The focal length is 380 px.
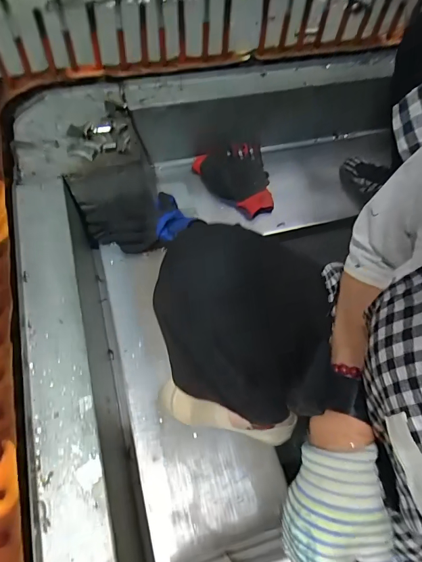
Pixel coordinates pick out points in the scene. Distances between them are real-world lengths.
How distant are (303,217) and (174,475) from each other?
0.686m

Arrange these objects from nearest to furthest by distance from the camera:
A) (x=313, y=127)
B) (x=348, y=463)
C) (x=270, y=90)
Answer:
(x=348, y=463) < (x=270, y=90) < (x=313, y=127)

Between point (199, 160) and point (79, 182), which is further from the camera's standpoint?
point (199, 160)

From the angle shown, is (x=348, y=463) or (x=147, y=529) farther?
(x=147, y=529)

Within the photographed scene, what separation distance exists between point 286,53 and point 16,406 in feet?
3.525

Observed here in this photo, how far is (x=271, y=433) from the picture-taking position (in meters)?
0.685

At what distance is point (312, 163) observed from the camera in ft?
3.695

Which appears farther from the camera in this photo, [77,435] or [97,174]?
[97,174]

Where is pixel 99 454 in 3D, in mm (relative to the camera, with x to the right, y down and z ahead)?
(-157, 244, 538)

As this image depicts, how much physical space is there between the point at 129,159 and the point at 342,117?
2.280 ft

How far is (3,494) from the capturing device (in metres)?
0.481

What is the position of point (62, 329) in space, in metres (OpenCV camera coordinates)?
(-0.241, 0.079, 0.624)

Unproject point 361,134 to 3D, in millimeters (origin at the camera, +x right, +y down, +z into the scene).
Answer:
(466, -454, 1188)

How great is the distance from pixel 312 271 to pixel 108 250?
0.610 metres

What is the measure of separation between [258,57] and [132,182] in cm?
51.6

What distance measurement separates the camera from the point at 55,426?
55.6 centimetres

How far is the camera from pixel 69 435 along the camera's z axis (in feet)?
1.806

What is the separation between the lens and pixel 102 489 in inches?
20.37

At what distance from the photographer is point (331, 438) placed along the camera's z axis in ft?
1.153

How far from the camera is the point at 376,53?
3.672 feet

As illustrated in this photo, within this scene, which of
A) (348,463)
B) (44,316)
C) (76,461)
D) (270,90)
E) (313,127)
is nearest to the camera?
(348,463)

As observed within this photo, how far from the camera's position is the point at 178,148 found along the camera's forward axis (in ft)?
3.388

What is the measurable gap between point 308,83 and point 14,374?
981 millimetres
